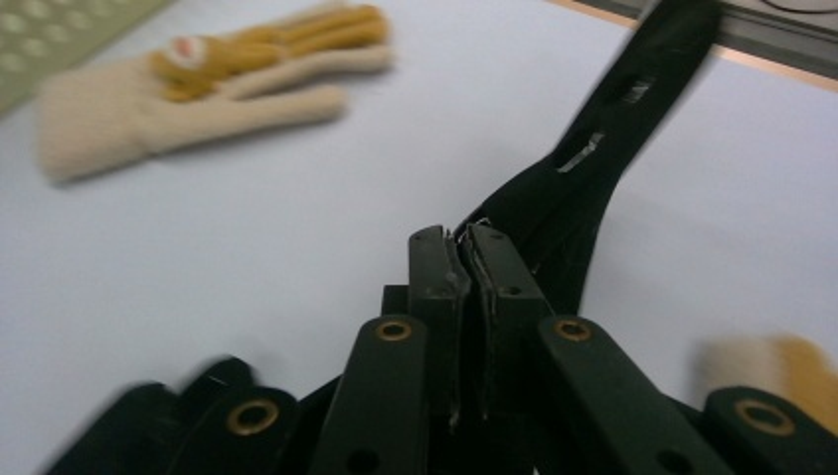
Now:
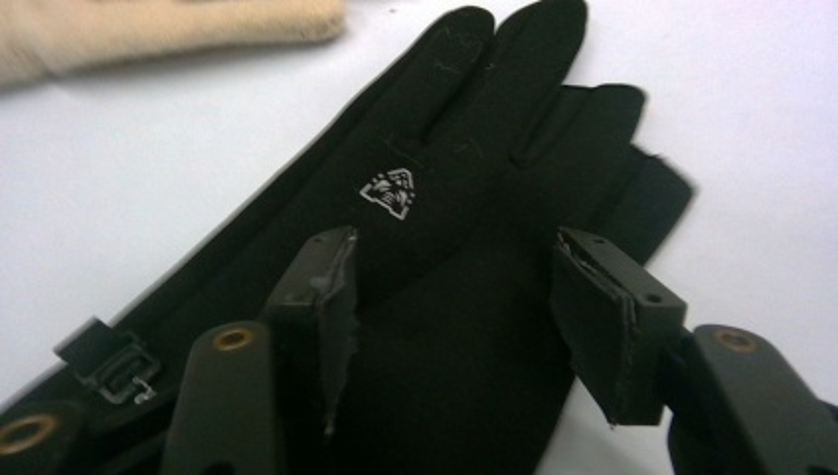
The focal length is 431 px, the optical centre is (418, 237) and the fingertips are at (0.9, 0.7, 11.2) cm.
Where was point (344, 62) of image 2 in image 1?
[346, 131]
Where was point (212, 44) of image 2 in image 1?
[258, 127]
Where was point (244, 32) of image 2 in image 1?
[278, 118]
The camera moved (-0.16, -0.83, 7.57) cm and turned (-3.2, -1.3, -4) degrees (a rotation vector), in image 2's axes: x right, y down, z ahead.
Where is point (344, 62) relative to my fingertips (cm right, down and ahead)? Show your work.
In image 1: (346, 131)
Lens distortion: small
With the camera's turn undone = (346, 131) rotated by (3.2, 1.3, 4) degrees = (363, 101)
Shift in y = 101 - 62 = 39 px
Pixels from centre = 101 - 237 = -136 px
Depth = (focal length * move down - pixels from centre * move ahead) / shift = (431 * (-0.83) - (-136) * 7.57) / 39 = (-357.73 - (-1029.52)) / 39 = 671.79 / 39 = 17.2 cm
Right of the camera = (x - centre x) * depth / focal length = (344 - 418) * 17.2 / 431 = -3.0 cm
Down from the camera = (y - centre y) * depth / focal length = (62 - 237) * 17.2 / 431 = -7.0 cm
Offset = (right, down, depth) - fingertips = (-3.0, -7.0, 17.2) - (0.9, 0.7, 11.2) = (-3.9, -7.7, 6.0) cm
Would closing now pinch that exact spot? no
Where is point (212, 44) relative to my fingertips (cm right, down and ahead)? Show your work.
In image 1: (258, 127)
Lens distortion: small
With the camera's turn undone = (258, 127) rotated by (3.2, 1.3, 4) degrees = (275, 91)
Shift in x = 275 - 212 = 63 px
Pixels from centre = 275 - 418 = -143 px
Depth = (focal length * move right - pixels from centre * move ahead) / shift = (431 * (-0.16) - (-143) * 7.57) / 63 = (-68.96 - (-1082.51)) / 63 = 1013.55 / 63 = 16.1 cm
Right of the camera = (x - centre x) * depth / focal length = (212 - 418) * 16.1 / 431 = -7.7 cm
Down from the camera = (y - centre y) * depth / focal length = (44 - 237) * 16.1 / 431 = -7.2 cm
Offset = (right, down, depth) - fingertips = (-7.7, -7.2, 16.1) - (0.9, 0.7, 11.2) = (-8.6, -7.9, 4.9) cm
Would closing now pinch that exact spot? no
